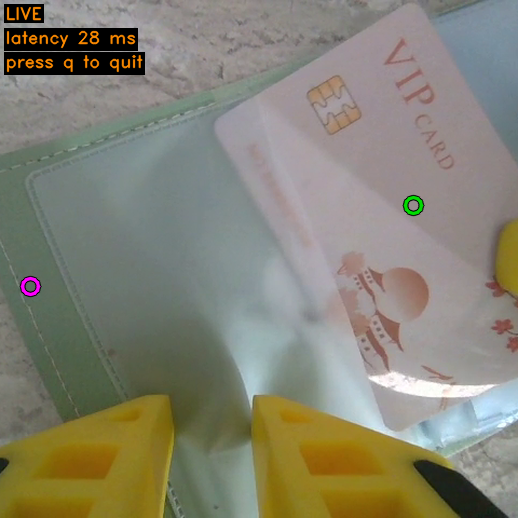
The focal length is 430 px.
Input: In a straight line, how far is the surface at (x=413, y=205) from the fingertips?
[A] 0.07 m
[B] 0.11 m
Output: A
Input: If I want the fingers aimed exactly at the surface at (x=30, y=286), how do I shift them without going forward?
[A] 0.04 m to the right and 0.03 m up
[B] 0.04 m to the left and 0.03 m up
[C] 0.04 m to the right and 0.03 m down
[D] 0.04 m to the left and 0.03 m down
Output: B
